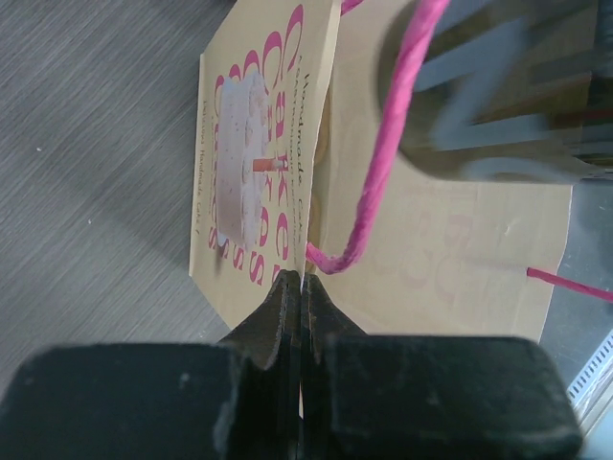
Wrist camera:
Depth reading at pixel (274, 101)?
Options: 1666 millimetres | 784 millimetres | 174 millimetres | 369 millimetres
174 millimetres
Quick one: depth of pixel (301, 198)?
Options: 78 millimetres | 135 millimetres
135 millimetres
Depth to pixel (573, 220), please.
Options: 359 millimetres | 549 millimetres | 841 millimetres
549 millimetres
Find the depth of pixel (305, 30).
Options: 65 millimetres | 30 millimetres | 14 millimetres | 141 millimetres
141 millimetres
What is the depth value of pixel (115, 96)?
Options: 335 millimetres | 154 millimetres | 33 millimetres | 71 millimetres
335 millimetres
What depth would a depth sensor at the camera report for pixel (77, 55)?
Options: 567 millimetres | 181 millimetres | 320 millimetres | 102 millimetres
320 millimetres
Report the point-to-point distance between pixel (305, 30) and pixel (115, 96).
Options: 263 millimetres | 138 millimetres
263 millimetres
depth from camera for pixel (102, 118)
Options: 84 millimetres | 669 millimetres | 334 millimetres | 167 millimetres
334 millimetres
